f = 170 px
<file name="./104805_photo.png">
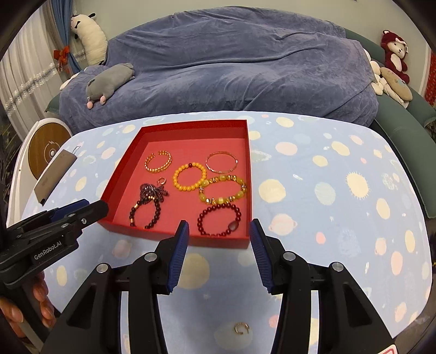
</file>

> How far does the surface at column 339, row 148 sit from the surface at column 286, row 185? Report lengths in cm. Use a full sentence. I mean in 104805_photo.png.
The distance from the surface at column 286, row 185 to the surface at column 339, row 148 is 20.1 cm.
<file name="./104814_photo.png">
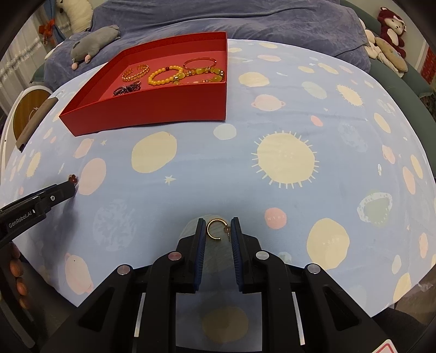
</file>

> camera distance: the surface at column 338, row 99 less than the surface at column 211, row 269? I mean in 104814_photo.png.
No
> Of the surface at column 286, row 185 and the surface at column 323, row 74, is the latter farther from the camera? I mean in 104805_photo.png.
Yes
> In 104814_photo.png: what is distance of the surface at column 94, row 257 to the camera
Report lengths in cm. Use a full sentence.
Measured from the camera, the surface at column 94, row 257 is 11.7 cm away.
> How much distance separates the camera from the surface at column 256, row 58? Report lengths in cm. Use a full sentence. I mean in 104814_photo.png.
The surface at column 256, row 58 lies at roughly 26.2 cm from the camera.
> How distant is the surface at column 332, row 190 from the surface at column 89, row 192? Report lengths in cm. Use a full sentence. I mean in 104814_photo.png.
Going straight from the surface at column 89, row 192 to the surface at column 332, row 190 covers 25.4 cm.
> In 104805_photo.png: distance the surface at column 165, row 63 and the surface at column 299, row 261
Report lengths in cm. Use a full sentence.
The straight-line distance between the surface at column 165, row 63 and the surface at column 299, row 261 is 140.7 cm.
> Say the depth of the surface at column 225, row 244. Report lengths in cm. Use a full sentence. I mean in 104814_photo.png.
From the look of it, the surface at column 225, row 244 is 12.5 cm from the camera.
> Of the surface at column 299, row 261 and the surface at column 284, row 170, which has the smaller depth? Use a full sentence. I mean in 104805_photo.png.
Between the surface at column 299, row 261 and the surface at column 284, row 170, the one that comes first in depth is the surface at column 299, row 261.
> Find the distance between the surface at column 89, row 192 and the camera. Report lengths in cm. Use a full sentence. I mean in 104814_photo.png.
From the look of it, the surface at column 89, row 192 is 14.8 cm from the camera.
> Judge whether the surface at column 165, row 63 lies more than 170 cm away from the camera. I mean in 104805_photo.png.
No
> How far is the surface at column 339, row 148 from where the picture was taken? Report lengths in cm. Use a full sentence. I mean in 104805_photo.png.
Measured from the camera, the surface at column 339, row 148 is 32.8 cm away.
